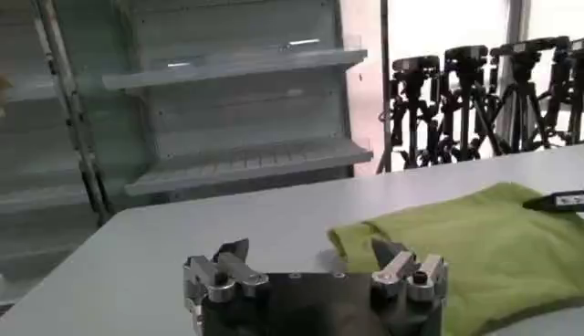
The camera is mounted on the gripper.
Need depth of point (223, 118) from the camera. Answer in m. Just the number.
1.37
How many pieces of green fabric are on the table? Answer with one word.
One
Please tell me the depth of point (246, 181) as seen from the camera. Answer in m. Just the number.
1.40
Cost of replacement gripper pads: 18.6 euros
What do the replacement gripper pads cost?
The replacement gripper pads cost 18.6 euros.
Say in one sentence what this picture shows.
A gripper is held over a pale table with a green cloth on it, with empty shelves and a row of black tripods in the background.
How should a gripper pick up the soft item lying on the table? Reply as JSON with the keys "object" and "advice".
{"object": "green cloth", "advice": "Pinch a raised fold or an edge gently, then lift slowly so it doesn't drag other things along."}
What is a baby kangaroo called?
A joey
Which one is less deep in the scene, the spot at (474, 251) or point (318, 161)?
spot at (474, 251)
